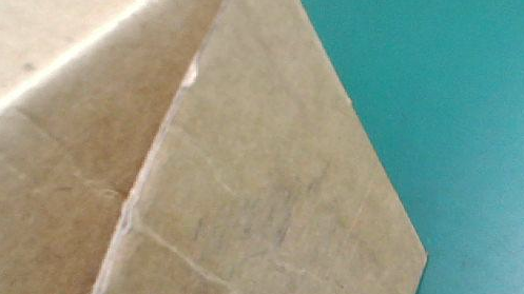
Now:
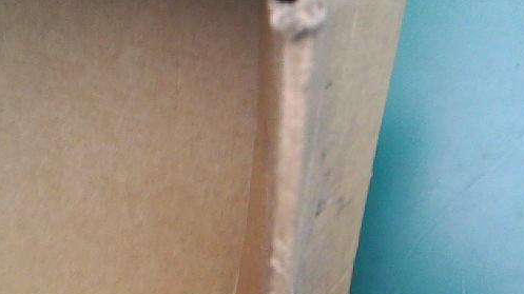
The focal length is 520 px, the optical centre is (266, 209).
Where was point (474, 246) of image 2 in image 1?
out of view
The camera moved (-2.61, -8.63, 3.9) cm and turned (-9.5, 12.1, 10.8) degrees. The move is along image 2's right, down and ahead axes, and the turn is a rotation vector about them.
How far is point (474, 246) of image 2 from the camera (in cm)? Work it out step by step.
Match in image 1: out of view, so can't triangulate
Depth ≈ 21.1 cm
